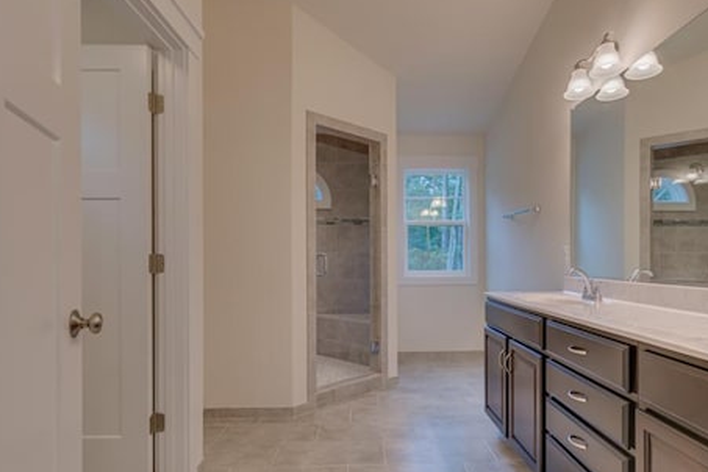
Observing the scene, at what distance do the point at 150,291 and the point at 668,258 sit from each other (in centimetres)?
225

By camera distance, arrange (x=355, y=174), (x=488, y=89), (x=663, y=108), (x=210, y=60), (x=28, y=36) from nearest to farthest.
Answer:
(x=28, y=36) < (x=663, y=108) < (x=210, y=60) < (x=488, y=89) < (x=355, y=174)

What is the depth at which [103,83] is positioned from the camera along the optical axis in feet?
6.79

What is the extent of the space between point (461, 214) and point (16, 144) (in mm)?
4544

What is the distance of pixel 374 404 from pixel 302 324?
33.6 inches

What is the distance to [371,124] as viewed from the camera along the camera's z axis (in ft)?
12.4

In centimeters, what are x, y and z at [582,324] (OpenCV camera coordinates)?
(81, 31, 152)

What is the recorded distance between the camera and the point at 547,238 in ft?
10.3

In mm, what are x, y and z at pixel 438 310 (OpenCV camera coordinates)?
(948, 834, 4902)

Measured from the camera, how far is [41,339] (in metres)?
0.90

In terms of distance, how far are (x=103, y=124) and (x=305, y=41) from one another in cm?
168

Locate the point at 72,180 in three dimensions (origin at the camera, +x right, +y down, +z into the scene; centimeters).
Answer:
(-61, -12, 105)

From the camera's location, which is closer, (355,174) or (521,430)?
(521,430)

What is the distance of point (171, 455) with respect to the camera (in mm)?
2008

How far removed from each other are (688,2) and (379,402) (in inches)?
116

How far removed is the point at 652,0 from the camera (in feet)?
6.90

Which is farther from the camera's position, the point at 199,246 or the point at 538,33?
the point at 538,33

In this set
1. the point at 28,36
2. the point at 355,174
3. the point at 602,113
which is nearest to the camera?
the point at 28,36

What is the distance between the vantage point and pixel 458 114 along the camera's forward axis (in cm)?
461

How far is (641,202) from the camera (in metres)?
2.03

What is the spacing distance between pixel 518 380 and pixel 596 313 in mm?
549

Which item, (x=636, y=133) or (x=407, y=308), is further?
(x=407, y=308)

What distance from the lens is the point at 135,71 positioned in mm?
2066
